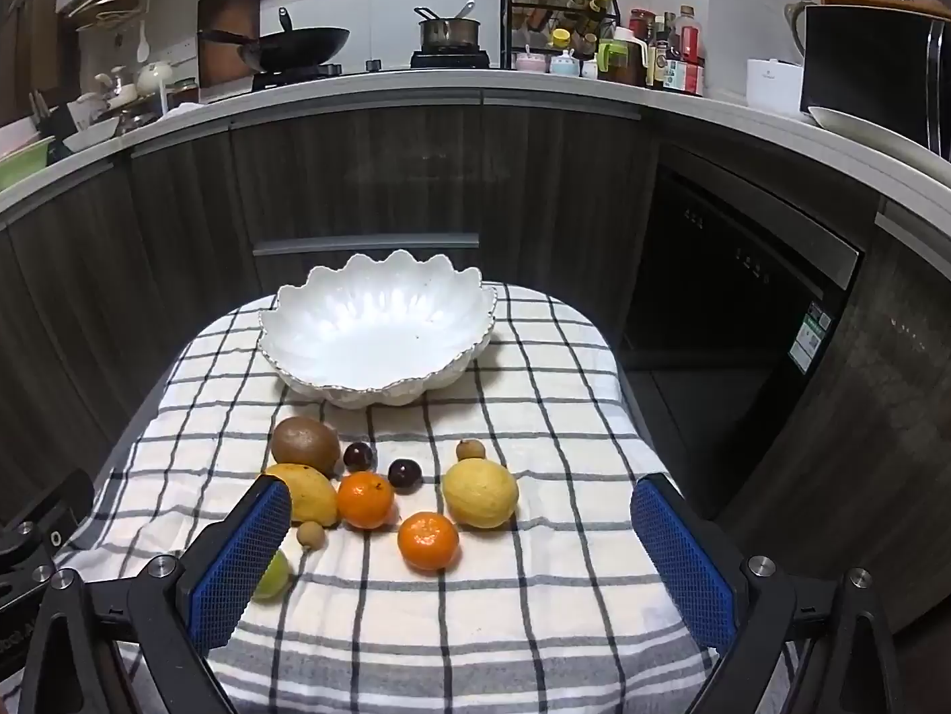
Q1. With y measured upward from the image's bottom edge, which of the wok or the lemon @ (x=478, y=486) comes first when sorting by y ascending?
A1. The lemon.

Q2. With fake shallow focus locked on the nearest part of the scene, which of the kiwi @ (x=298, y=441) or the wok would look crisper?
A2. The kiwi.

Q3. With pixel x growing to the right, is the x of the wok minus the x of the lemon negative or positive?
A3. Negative.

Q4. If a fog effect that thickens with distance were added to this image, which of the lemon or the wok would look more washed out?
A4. The wok.

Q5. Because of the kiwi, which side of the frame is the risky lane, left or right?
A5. Left.

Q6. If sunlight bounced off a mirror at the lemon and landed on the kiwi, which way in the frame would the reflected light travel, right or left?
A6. Left.

